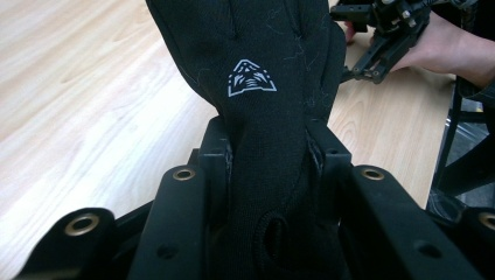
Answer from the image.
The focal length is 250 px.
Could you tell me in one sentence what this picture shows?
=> A black gripper holds a piece of black fabric with a small pale logo over a light wood-grain table, while a person's hand is beside another dark device at the upper right.
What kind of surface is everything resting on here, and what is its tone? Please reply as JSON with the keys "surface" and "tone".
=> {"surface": "wood-grain tabletop", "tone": "light"}
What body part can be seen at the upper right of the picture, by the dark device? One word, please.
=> Hand
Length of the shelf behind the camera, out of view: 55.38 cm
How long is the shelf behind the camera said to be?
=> 55.38 cm
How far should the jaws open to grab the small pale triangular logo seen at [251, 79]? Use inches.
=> 0.6 in
